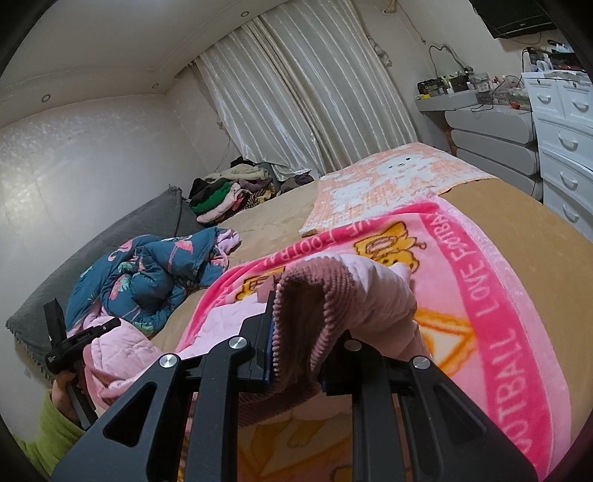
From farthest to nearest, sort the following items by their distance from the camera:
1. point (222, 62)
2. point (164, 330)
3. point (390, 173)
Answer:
1. point (222, 62)
2. point (390, 173)
3. point (164, 330)

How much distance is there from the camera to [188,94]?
247.2 cm

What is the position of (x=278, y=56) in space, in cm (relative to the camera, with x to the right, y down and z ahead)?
(-18.7, -219.8, 199.3)

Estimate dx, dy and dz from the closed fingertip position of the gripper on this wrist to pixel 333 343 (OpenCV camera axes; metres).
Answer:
(0.012, -0.002, -0.056)

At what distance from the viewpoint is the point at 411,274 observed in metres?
0.437

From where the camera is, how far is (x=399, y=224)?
0.588 m

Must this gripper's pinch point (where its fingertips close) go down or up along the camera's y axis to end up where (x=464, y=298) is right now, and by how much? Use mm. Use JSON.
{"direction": "down", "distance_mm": 60}

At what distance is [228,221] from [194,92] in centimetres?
213.4

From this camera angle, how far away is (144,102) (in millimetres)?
2129

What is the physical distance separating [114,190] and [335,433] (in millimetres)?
2420

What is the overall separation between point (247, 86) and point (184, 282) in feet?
8.093

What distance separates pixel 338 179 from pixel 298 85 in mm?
1595

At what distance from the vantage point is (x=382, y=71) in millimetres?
1904

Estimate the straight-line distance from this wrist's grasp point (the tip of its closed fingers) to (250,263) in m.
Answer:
0.770

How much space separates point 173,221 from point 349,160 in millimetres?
2079

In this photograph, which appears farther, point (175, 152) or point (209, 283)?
point (175, 152)

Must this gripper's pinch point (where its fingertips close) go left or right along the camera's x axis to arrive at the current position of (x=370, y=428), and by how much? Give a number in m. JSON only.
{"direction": "right", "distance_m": 0.018}

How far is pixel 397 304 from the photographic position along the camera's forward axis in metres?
0.099

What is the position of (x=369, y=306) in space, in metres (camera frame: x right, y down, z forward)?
(0.030, 0.025, 0.087)

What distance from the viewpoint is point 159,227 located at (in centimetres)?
181.7

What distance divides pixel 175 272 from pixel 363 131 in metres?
2.446

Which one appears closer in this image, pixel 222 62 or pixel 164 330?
pixel 164 330

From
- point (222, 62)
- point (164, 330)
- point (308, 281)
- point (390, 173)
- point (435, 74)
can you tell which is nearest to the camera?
point (308, 281)

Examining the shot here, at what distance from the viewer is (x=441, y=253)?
42.9 cm

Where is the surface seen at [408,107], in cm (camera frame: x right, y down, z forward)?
(136.2, -163.3, 211.8)

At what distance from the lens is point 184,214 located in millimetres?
2134

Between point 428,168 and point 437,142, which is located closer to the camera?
point 428,168
